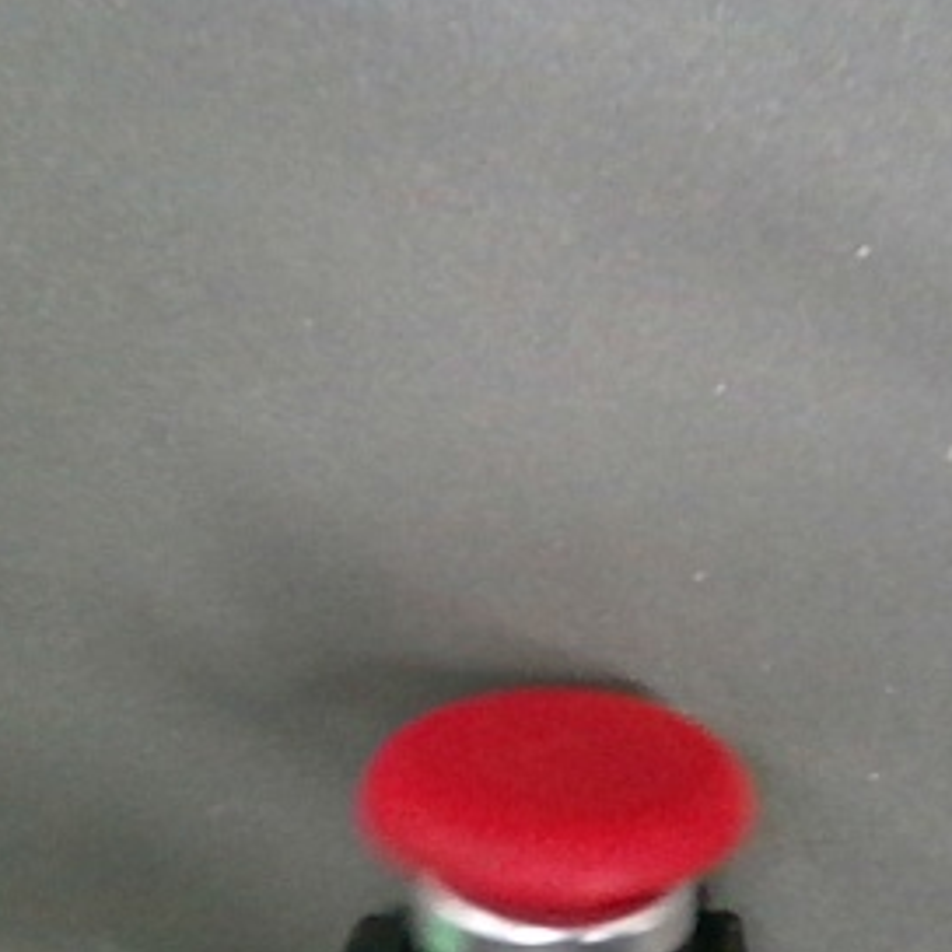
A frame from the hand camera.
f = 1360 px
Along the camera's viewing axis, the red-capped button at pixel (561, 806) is 13.2 centimetres out.
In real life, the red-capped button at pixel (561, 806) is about 3.9 centimetres long.
